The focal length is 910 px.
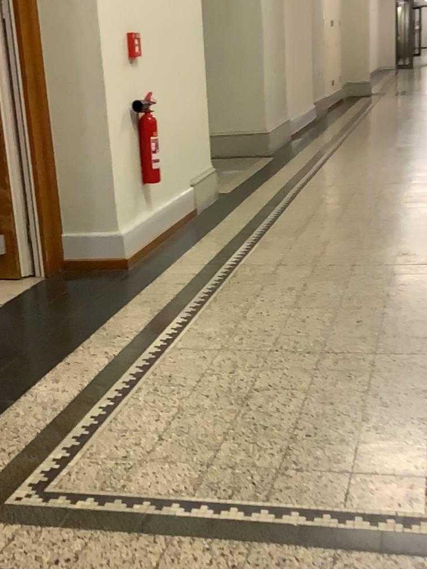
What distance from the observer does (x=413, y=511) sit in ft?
7.51

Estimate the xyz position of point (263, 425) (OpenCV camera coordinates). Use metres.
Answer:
(0.16, 0.45, 2.87)

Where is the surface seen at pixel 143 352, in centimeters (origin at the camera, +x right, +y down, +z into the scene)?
(-28, 27, 362)

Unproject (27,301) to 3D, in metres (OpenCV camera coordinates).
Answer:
(-0.93, 0.08, 4.52)

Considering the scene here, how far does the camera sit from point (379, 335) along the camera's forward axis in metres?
3.64

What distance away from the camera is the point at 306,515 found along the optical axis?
2299 mm

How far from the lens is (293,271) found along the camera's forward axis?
186 inches

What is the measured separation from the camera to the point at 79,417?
3.01 meters

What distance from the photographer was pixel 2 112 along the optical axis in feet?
15.4

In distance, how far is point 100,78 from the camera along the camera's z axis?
482cm

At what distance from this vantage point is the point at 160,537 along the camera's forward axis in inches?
87.9

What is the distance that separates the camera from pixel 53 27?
4.74 metres
